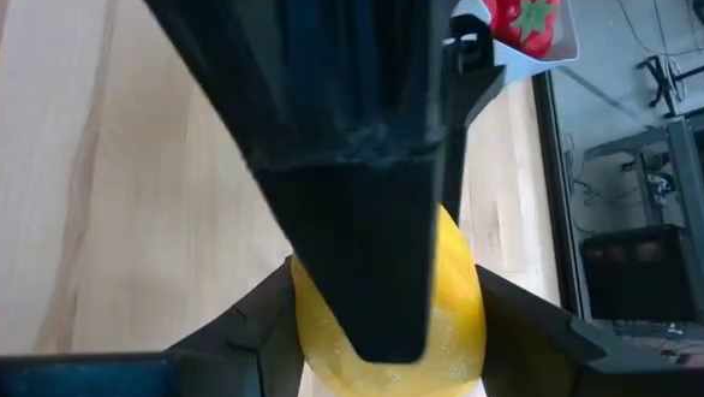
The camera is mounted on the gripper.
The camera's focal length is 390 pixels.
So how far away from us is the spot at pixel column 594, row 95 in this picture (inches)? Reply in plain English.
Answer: It's about 112.6 inches away.
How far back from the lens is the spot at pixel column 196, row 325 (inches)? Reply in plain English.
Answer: I'd estimate 9.0 inches.
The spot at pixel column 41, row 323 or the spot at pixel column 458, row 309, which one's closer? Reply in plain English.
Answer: The spot at pixel column 458, row 309 is closer.
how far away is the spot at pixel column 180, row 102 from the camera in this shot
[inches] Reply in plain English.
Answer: 9.9 inches from the camera.
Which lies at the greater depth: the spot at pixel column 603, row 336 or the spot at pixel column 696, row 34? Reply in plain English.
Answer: The spot at pixel column 696, row 34 is more distant.
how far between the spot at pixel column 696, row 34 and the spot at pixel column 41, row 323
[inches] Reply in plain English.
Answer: Around 203.0 inches.
